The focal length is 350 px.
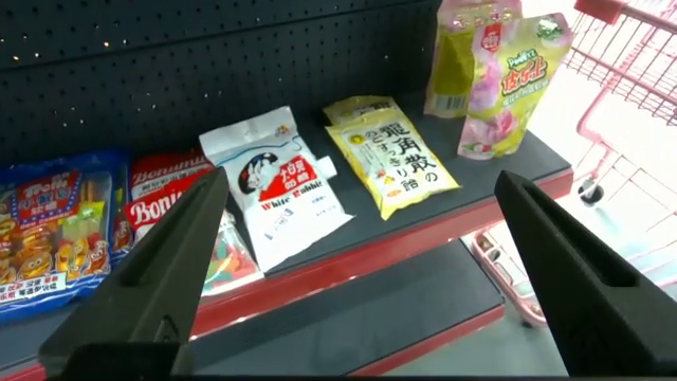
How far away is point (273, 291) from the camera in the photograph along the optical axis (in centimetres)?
41.7

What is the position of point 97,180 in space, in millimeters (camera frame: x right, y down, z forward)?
(-329, -24, 466)

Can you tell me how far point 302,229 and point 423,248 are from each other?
0.588ft

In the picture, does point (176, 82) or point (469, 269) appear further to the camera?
point (469, 269)

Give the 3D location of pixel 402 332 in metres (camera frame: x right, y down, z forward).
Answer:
(0.141, 0.298, 0.760)

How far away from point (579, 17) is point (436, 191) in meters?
0.349

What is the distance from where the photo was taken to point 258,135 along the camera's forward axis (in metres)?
0.501

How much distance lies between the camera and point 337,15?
0.517 meters

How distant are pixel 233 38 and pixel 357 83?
22.9 cm

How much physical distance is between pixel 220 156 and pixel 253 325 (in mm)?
441

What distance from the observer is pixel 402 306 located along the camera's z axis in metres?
0.796

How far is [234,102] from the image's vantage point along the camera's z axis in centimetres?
54.8

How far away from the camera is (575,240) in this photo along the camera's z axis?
0.312 ft

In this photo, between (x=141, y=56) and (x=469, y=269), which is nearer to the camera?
(x=141, y=56)

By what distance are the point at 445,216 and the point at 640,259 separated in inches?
38.01

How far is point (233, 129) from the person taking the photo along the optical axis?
488 mm

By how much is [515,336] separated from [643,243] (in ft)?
1.881

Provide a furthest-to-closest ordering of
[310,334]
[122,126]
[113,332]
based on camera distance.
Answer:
1. [310,334]
2. [122,126]
3. [113,332]

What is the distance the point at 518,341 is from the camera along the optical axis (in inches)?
33.09

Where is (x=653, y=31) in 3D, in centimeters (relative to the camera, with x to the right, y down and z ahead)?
(41.3, -22.0, 45.1)

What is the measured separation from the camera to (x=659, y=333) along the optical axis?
6.7cm

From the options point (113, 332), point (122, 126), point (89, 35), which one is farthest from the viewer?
point (122, 126)
